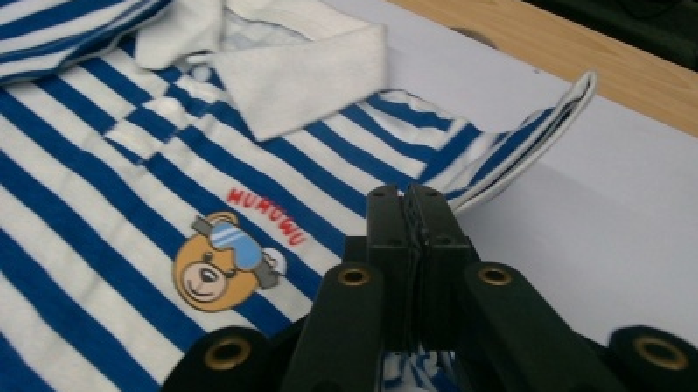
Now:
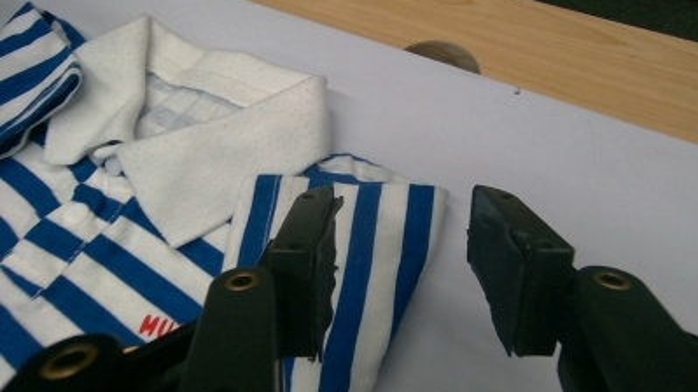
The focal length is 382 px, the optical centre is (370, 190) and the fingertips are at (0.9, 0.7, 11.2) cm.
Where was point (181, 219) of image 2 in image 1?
[267, 118]
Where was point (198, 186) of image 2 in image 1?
[284, 94]
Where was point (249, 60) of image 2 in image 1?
[320, 5]
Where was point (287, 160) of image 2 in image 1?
[355, 85]
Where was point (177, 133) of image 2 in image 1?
[268, 49]
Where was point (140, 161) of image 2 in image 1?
[237, 66]
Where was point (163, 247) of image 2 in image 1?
[245, 141]
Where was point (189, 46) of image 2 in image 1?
out of view
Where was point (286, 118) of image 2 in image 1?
[356, 52]
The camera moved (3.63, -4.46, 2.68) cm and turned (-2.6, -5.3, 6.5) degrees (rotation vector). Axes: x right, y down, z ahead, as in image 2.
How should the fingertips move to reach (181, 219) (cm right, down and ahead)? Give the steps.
Same point in image 1: (267, 118)
Lens distortion: small
Without the rotation = (267, 118) rotated by (2.6, 5.3, -6.5) degrees = (295, 112)
Parallax in x = 295 − 181 = 114 px
Pixels from centre = 295 − 370 = -75 px
Depth = (focal length × move right − pixels from centre × move ahead) / parallax = (382 × 3.63 − (-75) × 2.68) / 114 = (1386.66 − (-201)) / 114 = 1587.66 / 114 = 13.9 cm
Right of the camera = (x − centre x) × depth / focal length = (181 − 370) × 13.9 / 382 = -6.9 cm
Down from the camera = (y − centre y) × depth / focal length = (219 − 190) × 13.9 / 382 = 1.1 cm
Offset = (right, down, depth) − fingertips = (-6.9, 1.1, 13.9) − (0.9, 0.7, 11.2) = (-7.8, 0.4, 2.7) cm
Would closing now pinch that exact spot? no
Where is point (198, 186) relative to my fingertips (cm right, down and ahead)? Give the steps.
Same point in image 1: (284, 94)
Lens distortion: small
Without the rotation = (284, 94) rotated by (2.6, 5.3, -6.5) degrees = (308, 86)
Parallax in x = 308 − 198 = 110 px
Pixels from centre = 308 − 370 = -62 px
Depth = (focal length × move right − pixels from centre × move ahead) / parallax = (382 × 3.63 − (-62) × 2.68) / 110 = (1386.66 − (-166.16)) / 110 = 1552.82 / 110 = 14.1 cm
Right of the camera = (x − centre x) × depth / focal length = (198 − 370) × 14.1 / 382 = -6.3 cm
Down from the camera = (y − centre y) × depth / focal length = (186 − 190) × 14.1 / 382 = -0.1 cm
Offset = (right, down, depth) − fingertips = (-6.3, -0.1, 14.1) − (0.9, 0.7, 11.2) = (-7.2, -0.8, 2.9) cm
Would closing now pinch that exact spot? no
